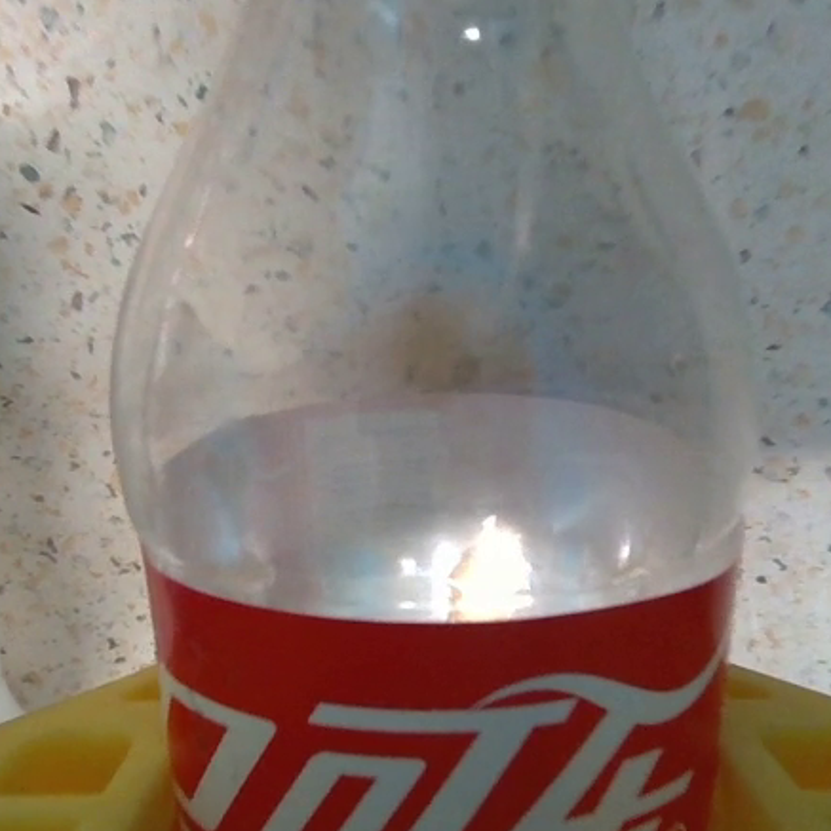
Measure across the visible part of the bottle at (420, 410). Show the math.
Actual size ≈ 10.9 cm
Endpoints: (113, 410), (748, 410)
Size in pixels = 748 − 113 = 635 px
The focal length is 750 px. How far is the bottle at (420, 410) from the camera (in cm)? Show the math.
Depth = focal length × actual size ÷ size in pixels = 750 × 10.9 ÷ 635 = 12.9 cm
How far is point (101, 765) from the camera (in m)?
0.070
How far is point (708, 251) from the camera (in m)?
0.119
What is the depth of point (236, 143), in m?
0.121
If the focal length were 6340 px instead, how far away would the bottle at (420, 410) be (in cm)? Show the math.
Depth = focal length × actual size ÷ size in pixels = 6340 × 10.9 ÷ 635 = 108.8 cm
